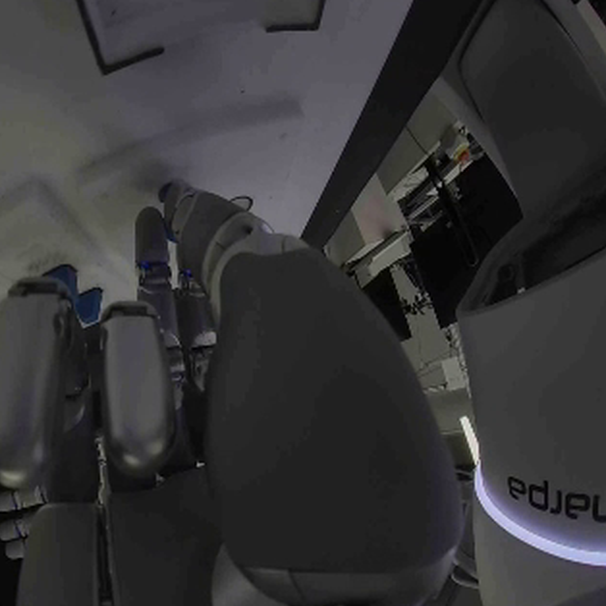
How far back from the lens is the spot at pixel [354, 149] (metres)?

0.186 meters

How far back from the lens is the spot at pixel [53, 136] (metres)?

0.057 meters

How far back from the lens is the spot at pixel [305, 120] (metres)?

0.132 meters

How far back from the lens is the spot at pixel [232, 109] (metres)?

0.100 meters

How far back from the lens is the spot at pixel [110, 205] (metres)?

0.100 meters

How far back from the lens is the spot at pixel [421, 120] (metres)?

0.795 meters

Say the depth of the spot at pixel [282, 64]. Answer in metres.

0.094 meters

